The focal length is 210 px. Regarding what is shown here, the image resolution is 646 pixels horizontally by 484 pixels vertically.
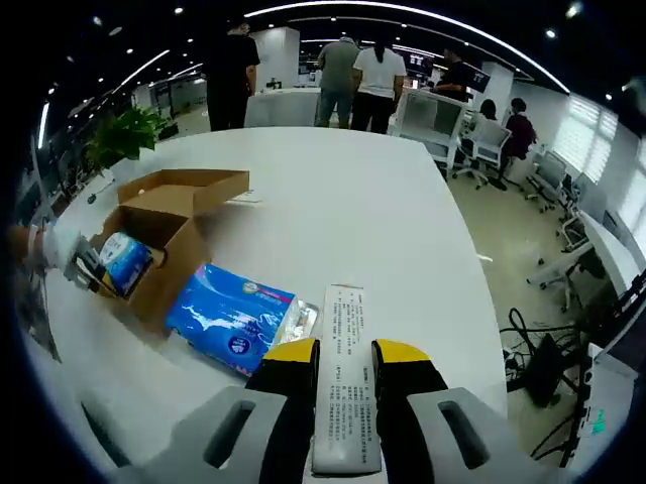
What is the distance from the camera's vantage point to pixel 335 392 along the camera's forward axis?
0.078 m

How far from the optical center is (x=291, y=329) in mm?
223

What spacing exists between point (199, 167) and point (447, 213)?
29.46 inches

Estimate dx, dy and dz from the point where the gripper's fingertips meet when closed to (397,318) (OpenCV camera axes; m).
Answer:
(0.068, 0.040, 0.135)

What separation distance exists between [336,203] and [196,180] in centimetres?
32.3

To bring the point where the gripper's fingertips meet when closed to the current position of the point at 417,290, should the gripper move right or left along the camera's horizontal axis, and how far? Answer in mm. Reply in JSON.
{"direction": "right", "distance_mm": 107}

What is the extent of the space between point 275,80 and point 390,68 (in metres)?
4.381

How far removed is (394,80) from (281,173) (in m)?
1.815

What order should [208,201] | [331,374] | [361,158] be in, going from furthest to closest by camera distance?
[361,158]
[208,201]
[331,374]

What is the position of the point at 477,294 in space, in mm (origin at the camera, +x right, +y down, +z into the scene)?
(231, 80, 287)

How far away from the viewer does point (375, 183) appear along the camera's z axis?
1.651ft

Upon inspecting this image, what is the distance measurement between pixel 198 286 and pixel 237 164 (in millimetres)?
490

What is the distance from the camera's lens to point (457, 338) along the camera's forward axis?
23.8cm

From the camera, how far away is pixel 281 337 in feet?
0.639

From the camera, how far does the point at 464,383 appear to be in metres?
0.191

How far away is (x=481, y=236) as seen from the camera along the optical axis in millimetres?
1753

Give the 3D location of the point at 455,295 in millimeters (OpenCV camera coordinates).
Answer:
(183, 77, 287)

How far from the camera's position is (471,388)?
0.607 ft

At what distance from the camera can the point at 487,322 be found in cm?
25.2

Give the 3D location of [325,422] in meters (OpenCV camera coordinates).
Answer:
(-0.005, 0.072, 0.064)

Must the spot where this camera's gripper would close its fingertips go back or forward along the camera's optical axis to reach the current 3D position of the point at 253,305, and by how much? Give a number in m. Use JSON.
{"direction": "forward", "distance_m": 0.067}

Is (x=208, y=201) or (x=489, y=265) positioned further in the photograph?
(x=489, y=265)

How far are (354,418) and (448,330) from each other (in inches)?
9.36

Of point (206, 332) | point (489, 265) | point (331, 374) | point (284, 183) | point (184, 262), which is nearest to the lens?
point (331, 374)

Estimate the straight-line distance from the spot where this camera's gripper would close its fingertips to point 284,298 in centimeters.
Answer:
10.4

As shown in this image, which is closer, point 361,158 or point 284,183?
point 284,183

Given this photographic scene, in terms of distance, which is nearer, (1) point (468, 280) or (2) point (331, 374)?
(2) point (331, 374)
